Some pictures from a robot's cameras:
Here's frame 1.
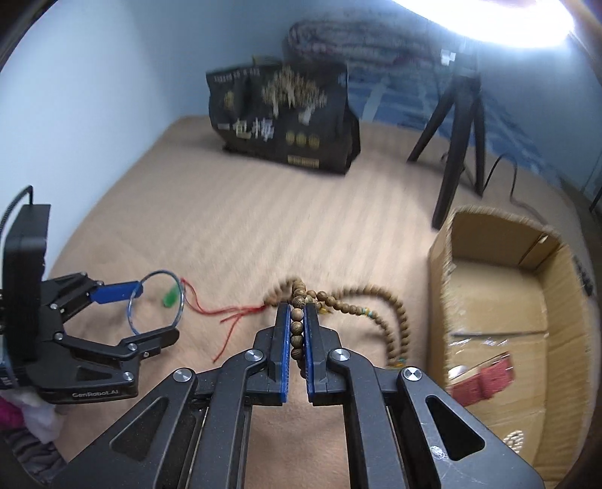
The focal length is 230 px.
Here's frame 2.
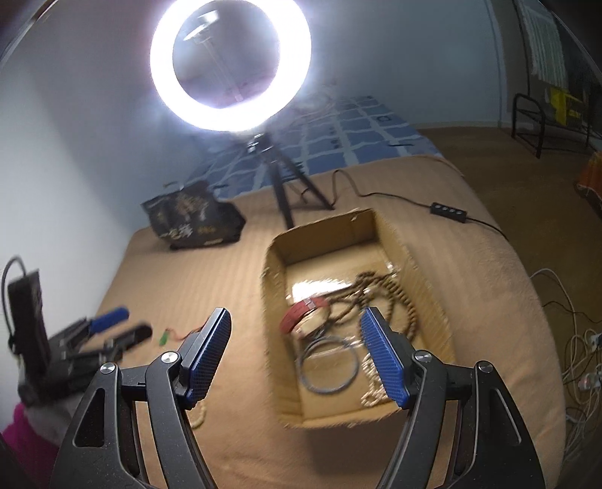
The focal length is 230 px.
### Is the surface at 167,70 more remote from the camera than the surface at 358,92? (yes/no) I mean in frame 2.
no

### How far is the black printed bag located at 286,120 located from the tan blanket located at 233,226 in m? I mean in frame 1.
about 0.153 m

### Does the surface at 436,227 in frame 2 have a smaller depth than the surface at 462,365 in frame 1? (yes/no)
no

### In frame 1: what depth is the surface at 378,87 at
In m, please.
about 0.565 m

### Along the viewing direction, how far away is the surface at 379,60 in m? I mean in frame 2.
about 1.039 m

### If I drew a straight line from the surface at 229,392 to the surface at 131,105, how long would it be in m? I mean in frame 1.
about 0.598 m

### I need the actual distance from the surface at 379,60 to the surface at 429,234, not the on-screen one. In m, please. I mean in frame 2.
about 1.419 m

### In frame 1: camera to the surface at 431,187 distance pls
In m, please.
about 0.259 m

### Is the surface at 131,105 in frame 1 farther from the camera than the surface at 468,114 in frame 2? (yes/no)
no

